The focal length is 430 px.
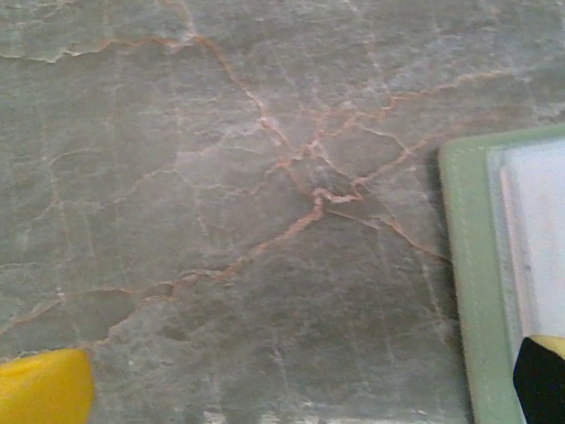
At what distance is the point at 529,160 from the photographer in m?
0.126

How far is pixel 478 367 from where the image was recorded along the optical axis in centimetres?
12.8

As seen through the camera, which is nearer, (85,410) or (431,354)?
(85,410)

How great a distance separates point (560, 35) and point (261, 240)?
10.9 cm

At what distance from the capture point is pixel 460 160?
0.420 ft

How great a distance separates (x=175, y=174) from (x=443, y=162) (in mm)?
83

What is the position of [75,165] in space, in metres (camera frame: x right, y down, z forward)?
(-0.067, -0.015, 0.142)

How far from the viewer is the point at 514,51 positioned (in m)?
0.126

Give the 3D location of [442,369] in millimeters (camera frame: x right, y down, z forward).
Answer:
(48, 47, 130)

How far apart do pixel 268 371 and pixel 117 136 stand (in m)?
0.089

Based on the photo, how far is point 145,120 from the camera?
13.9 centimetres

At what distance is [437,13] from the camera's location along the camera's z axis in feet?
0.420

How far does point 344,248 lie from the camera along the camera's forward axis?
13.2cm

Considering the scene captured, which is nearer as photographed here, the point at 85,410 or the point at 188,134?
the point at 85,410

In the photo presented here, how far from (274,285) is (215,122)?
0.178 feet

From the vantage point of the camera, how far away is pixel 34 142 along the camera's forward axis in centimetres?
14.3

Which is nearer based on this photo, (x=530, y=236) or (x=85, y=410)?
(x=85, y=410)

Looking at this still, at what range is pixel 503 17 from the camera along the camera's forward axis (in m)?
0.126

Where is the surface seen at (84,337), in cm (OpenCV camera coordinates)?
(-6.4, 4.0, 14.2)

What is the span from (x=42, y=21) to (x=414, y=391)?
0.167 metres
